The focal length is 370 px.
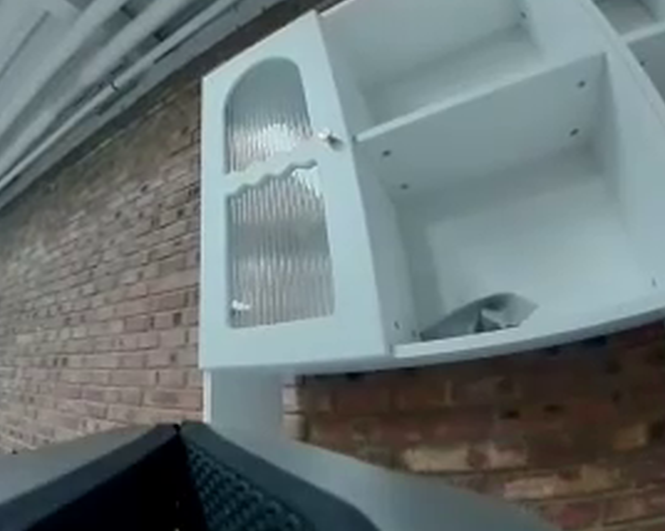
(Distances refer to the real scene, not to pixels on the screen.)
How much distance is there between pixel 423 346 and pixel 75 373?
1273mm

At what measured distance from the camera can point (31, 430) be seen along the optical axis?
3.863 feet

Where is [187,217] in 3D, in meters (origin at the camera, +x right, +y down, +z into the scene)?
(-0.449, -0.153, 1.118)

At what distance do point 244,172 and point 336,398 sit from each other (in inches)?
19.56

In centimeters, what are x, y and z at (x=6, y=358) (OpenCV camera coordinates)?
(-161.4, 53.8, 141.0)

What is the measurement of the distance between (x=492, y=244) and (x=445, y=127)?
0.23m

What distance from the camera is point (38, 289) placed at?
1.42 m

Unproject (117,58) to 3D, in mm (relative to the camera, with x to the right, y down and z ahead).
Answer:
(-806, -855, 1203)

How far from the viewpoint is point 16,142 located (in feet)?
4.64

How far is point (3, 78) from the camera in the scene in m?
1.38

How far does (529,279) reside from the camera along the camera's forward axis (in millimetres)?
658

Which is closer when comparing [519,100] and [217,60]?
[519,100]

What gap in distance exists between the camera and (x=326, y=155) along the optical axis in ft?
1.89

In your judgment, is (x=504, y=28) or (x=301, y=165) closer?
(x=301, y=165)

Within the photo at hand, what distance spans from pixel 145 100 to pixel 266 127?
115.4 centimetres

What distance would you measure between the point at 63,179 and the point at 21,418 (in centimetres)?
126.3

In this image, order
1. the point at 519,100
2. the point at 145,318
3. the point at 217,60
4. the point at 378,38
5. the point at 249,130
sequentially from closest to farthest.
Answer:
the point at 519,100 < the point at 249,130 < the point at 378,38 < the point at 145,318 < the point at 217,60

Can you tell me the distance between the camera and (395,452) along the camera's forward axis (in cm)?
72.7

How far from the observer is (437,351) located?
1.526ft

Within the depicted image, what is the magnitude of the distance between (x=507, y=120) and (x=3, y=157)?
2.31 m

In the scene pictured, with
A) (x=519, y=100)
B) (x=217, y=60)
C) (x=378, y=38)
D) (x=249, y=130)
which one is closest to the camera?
(x=519, y=100)

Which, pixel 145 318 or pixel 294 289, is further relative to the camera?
pixel 145 318

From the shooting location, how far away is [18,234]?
5.565ft
